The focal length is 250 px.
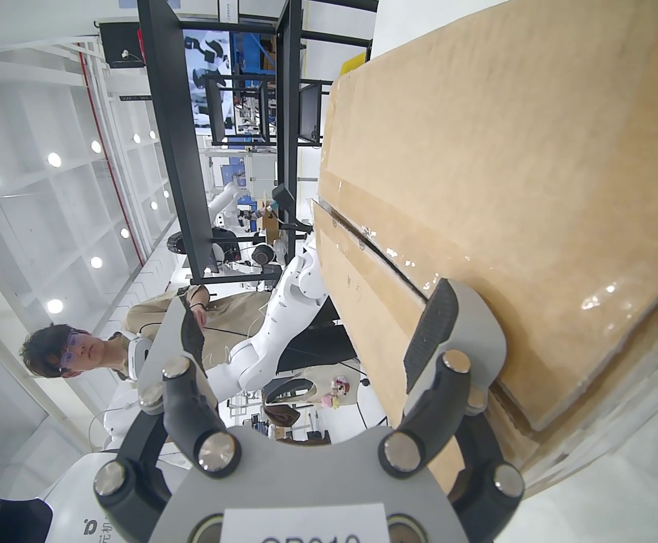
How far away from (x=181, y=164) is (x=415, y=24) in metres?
0.643

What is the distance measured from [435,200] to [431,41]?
9.3 cm

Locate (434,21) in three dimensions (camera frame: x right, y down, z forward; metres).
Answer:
(0.167, -0.354, 0.311)

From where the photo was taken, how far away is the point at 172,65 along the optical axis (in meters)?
0.653

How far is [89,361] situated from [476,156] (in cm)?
122.9

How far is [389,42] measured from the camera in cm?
42.6

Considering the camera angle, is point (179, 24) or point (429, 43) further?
point (179, 24)

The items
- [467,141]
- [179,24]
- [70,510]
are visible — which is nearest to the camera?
[467,141]

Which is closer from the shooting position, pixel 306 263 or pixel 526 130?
pixel 526 130

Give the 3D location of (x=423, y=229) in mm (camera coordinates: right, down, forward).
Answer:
(56, -23, 128)

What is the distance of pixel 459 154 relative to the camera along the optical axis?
10.4 centimetres

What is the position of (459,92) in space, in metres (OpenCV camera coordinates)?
(0.065, -0.083, 0.106)

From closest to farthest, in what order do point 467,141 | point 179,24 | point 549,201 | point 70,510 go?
point 549,201 → point 467,141 → point 70,510 → point 179,24

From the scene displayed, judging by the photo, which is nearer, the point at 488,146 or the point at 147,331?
the point at 488,146

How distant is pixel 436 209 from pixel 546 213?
0.050m

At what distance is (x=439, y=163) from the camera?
11.5cm

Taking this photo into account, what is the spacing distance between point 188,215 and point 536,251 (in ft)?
2.697

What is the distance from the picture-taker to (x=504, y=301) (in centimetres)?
8.6

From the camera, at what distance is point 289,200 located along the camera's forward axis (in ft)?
1.545

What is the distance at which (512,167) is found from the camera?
0.082 meters

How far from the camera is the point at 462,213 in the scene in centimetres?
10.3

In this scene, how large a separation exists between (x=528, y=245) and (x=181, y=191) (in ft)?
2.568

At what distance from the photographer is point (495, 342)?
7.5 cm
